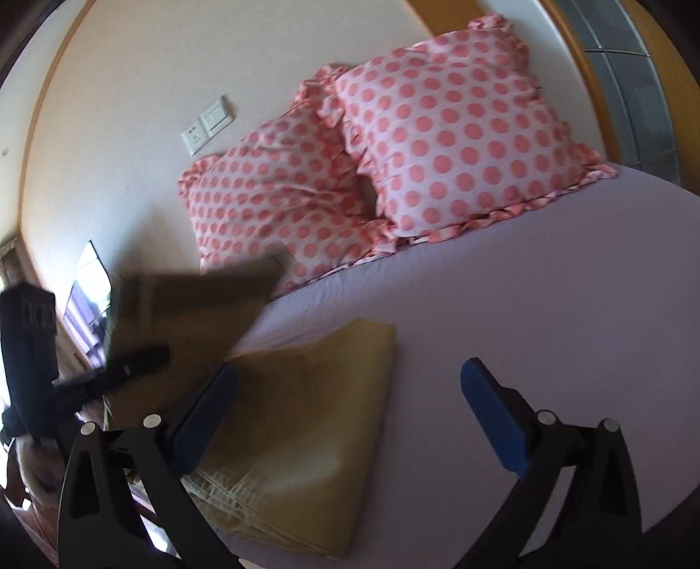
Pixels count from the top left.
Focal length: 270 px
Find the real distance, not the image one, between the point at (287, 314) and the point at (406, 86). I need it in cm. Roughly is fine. 40 centimetres
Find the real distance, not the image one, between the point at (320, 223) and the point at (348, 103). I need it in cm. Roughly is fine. 23 centimetres
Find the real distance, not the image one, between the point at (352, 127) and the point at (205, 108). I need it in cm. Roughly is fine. 43 centimetres
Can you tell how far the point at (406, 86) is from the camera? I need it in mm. 326 millimetres
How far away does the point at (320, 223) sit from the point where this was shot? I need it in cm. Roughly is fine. 48 centimetres
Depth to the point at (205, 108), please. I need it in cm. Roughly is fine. 51 centimetres
